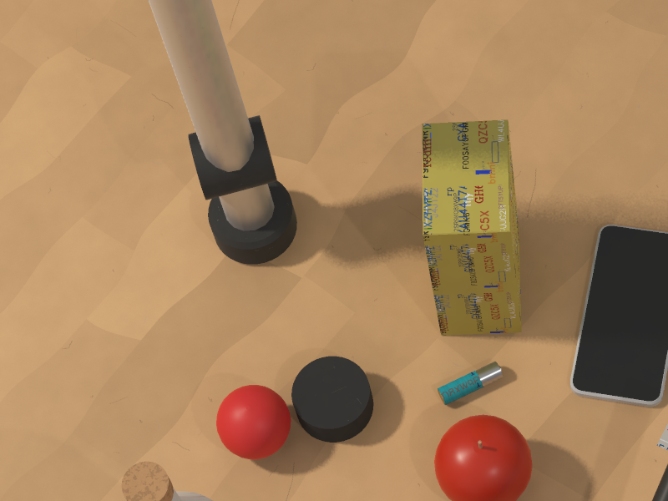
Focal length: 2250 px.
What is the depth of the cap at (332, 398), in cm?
174.7
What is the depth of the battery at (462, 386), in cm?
171.3
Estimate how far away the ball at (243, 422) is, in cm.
167.2
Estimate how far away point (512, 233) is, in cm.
162.4
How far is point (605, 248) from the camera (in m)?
1.766
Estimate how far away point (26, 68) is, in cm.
191.5
